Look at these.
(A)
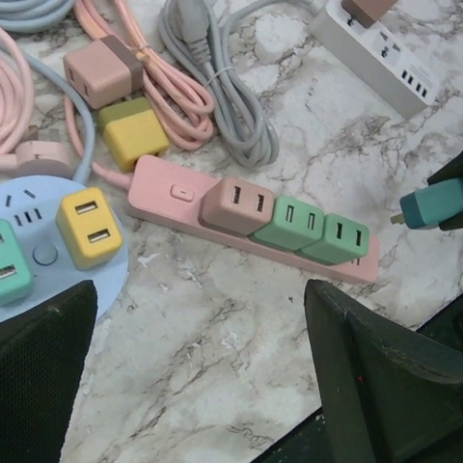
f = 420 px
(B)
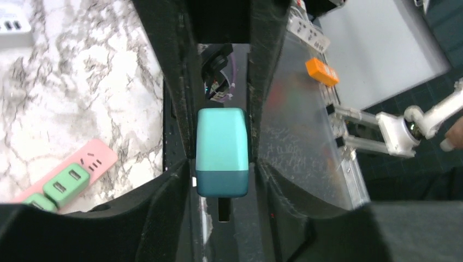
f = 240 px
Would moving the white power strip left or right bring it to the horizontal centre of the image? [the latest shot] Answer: Right
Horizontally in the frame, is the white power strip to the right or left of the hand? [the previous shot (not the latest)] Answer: Right
